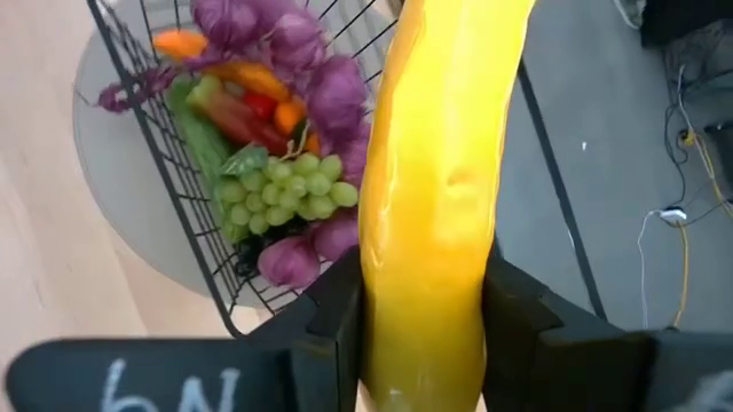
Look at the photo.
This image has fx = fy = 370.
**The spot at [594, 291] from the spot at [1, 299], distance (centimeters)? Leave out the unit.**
196.4

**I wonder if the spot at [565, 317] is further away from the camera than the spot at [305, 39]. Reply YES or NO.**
NO.

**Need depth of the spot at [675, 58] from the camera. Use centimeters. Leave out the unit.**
209.6

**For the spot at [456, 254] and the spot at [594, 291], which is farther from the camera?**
spot at [594, 291]

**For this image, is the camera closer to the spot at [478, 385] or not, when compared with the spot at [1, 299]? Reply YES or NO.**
YES.

